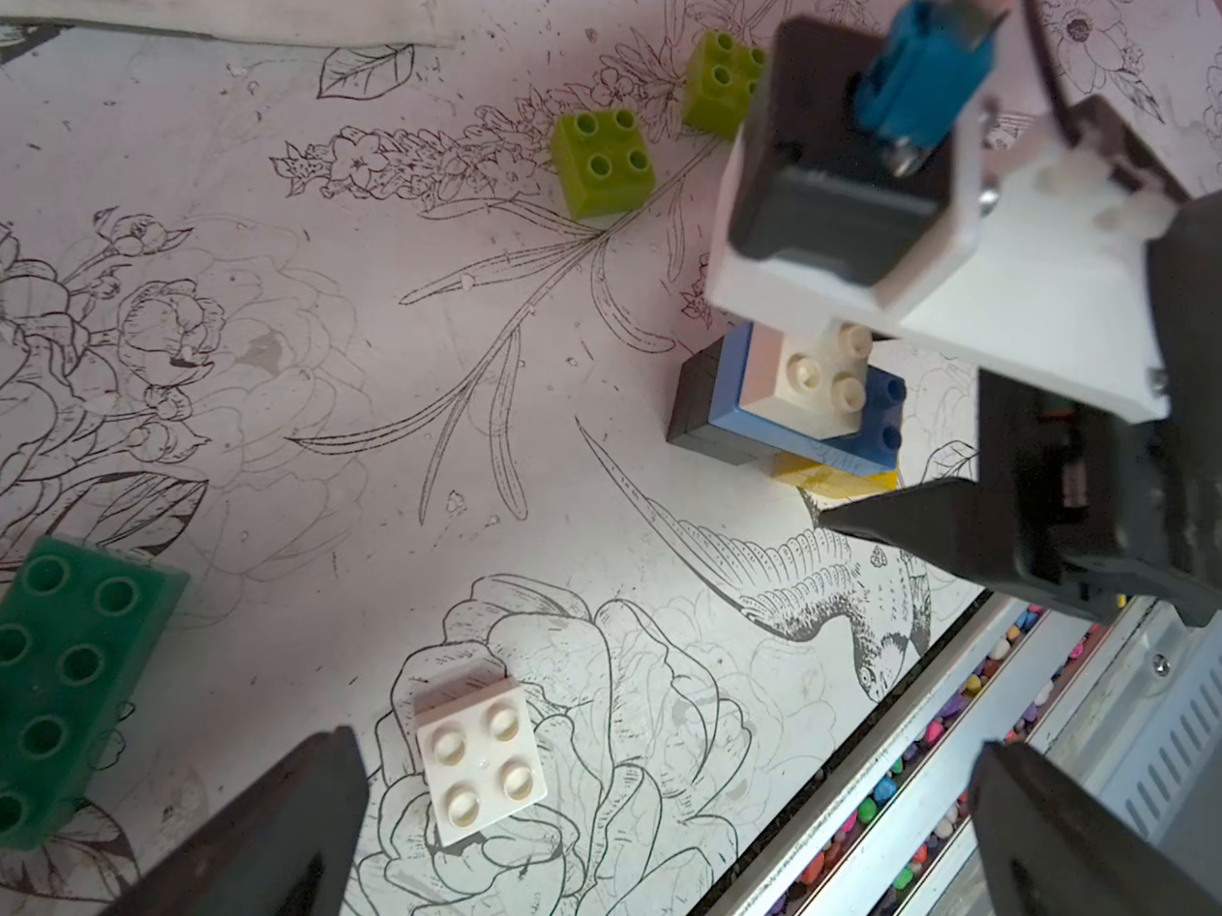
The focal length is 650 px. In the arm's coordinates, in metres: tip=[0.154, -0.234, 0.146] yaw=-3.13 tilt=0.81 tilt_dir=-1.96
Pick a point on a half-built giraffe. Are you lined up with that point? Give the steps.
Half-built giraffe: pixel (820, 401)
Spot straight below the gripper: (521, 675)
Offset right in the picture ≈ 0.070 m
Offset up in the picture ≈ 0.075 m
Picture right, in the arm's axes = (cos(yaw), sin(yaw)) = (cos(-3.13), sin(-3.13)) = (-1.000, -0.012)
Picture up, in the arm's axes = (-sin(yaw), cos(yaw)) = (0.012, -1.000)
Move = offset right * picture right + offset up * picture up = 0.070 * (-1.000, -0.012) + 0.075 * (0.012, -1.000) = (-0.069, -0.076) m
New position = tip + move = (0.154, -0.234) + (-0.069, -0.076) = (0.085, -0.310) m
Distance to move = sqrt((-0.069)^2 + (-0.076)^2) = 0.103 m
Lined up (within 0.02 m)? 0.103 >= 0.02, so no
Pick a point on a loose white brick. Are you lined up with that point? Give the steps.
Loose white brick: pixel (476, 762)
Spot straight below the gripper: (521, 675)
Offset right in the picture ≈ -0.015 m
Offset up in the picture ≈ -0.020 m
Picture right, in the arm's axes = (cos(yaw), sin(yaw)) = (cos(-3.13), sin(-3.13)) = (-1.000, -0.012)
Picture up, in the arm's axes = (-sin(yaw), cos(yaw)) = (0.012, -1.000)
Move = offset right * picture right + offset up * picture up = -0.015 * (-1.000, -0.012) + (-0.020) * (0.012, -1.000) = (0.015, 0.020) m
New position = tip + move = (0.154, -0.234) + (0.015, 0.020) = (0.169, -0.214) m
Distance to move = sqrt(0.015^2 + 0.020^2) = 0.025 m
Lined up (within 0.02 m)? 0.025 >= 0.02, so no
